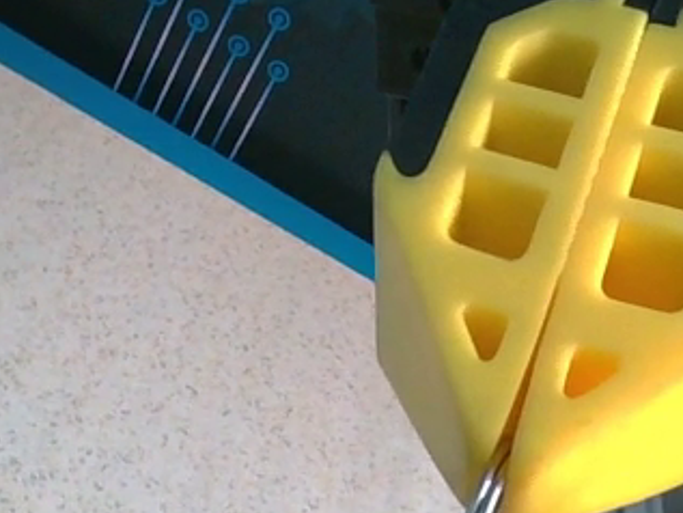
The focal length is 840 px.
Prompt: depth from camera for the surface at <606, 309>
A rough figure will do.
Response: 9 cm.

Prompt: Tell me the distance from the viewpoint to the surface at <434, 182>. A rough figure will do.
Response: 10 cm.

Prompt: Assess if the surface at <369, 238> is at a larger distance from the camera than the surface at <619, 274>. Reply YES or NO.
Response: YES.

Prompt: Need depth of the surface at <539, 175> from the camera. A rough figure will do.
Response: 10 cm.

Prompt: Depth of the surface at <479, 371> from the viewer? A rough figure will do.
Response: 9 cm.

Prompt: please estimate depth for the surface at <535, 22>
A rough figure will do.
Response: 11 cm.

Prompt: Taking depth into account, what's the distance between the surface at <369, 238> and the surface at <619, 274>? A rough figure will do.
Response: 67 cm.

